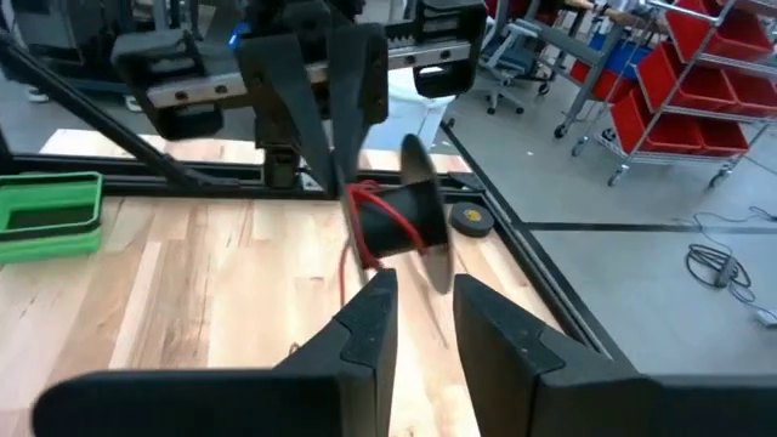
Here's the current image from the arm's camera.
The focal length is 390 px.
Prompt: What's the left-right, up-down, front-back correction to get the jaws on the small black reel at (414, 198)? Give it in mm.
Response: left 1, up 10, forward 51

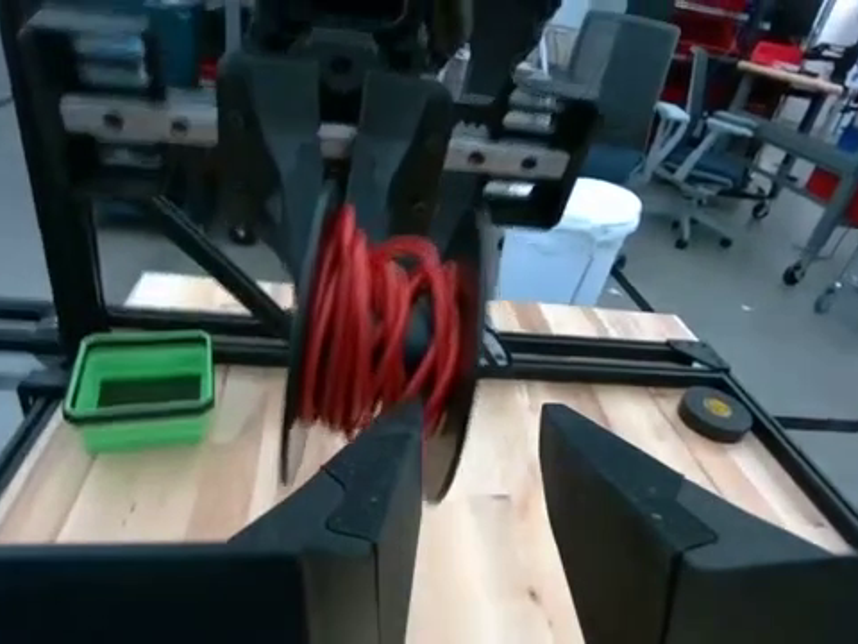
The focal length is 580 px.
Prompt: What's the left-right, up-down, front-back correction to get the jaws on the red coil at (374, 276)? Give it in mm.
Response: left 24, up 18, forward 37

